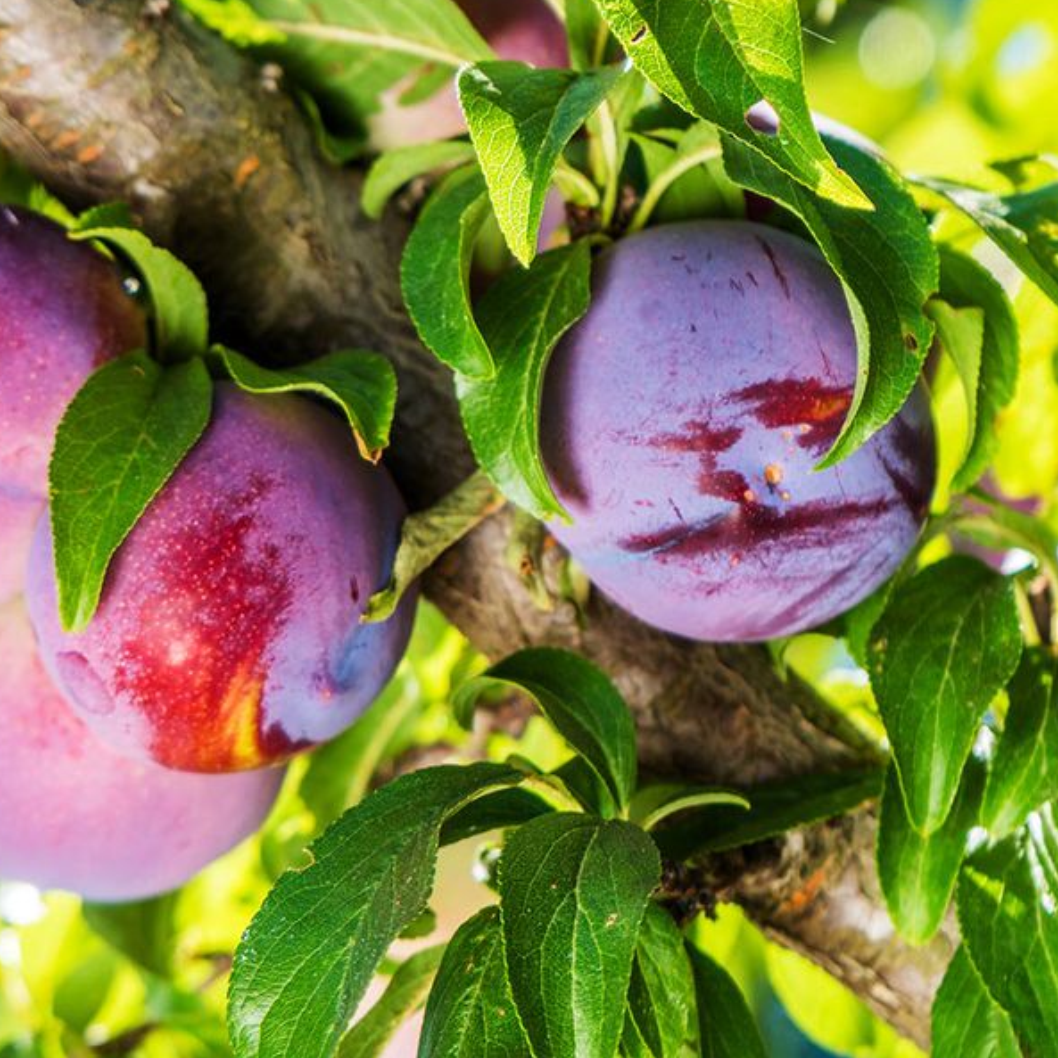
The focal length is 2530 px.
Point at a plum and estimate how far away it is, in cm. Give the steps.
Pixel: (727, 439)
Opposite edges: (644, 232), (798, 628)
Span in pixels = √((798 - 644)² + (628 - 232)²) = 425 px
Actual span ≈ 5.9 cm
Distance from the camera = focal length × actual span / span in pixels = 2530 × 5.9 / 425 = 35.1 cm
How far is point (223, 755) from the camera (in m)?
0.370
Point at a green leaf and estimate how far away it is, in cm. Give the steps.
Pixel: (864, 273)
Opposite edges: (828, 138), (900, 405)
Span in pixels = √((900 - 828)² + (405 - 138)²) = 277 px
Actual span ≈ 3.6 cm
Distance from the camera = focal length × actual span / span in pixels = 2530 × 3.6 / 277 = 32.9 cm
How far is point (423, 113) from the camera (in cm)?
40.9
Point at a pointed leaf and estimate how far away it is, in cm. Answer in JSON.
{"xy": [575, 946], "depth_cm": 32.4}
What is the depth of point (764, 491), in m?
0.350
